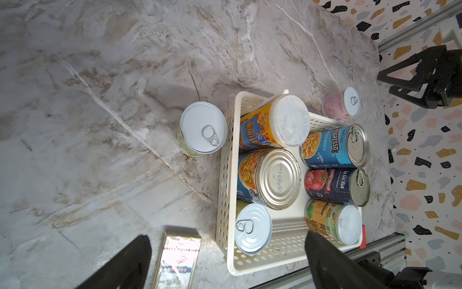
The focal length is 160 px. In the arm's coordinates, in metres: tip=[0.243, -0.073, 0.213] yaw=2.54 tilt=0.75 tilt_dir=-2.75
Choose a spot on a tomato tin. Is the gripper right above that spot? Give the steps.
Tomato tin: at (342, 186)
Going straight down, the gripper lands at: (174, 198)
Error right in the image: about 0.311 m
Error up in the image: about 0.015 m
Image right, in the arm's axes = (cos(yaw), sin(yaw)) = (cos(2.54), sin(2.54)) = (-0.824, 0.566)
Image up, in the arm's axes = (-sin(yaw), cos(yaw)) = (-0.566, -0.824)
Move = error right * image right + error up * image up = 0.311 * (-0.824, 0.566) + 0.015 * (-0.566, -0.824) = (-0.265, 0.164) m
Goal = tip + move = (0.243, -0.073) + (-0.265, 0.164) = (-0.022, 0.091) m
Length of the move = sqrt((-0.265)^2 + 0.164^2) = 0.312 m
Lined up (within 0.02 m)? 0.312 >= 0.02, so no
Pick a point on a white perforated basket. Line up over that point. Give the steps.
White perforated basket: at (284, 250)
Going straight down, the gripper lands at: (174, 198)
Error right in the image: about 0.188 m
Error up in the image: about -0.090 m
Image right, in the arm's axes = (cos(yaw), sin(yaw)) = (cos(2.54), sin(2.54)) = (-0.824, 0.566)
Image up, in the arm's axes = (-sin(yaw), cos(yaw)) = (-0.566, -0.824)
Move = error right * image right + error up * image up = 0.188 * (-0.824, 0.566) + (-0.090) * (-0.566, -0.824) = (-0.104, 0.181) m
Goal = tip + move = (0.243, -0.073) + (-0.104, 0.181) = (0.139, 0.108) m
Length of the move = sqrt((-0.104)^2 + 0.181^2) = 0.209 m
Lined up to begin with (within 0.02 m)? 0.209 >= 0.02, so no
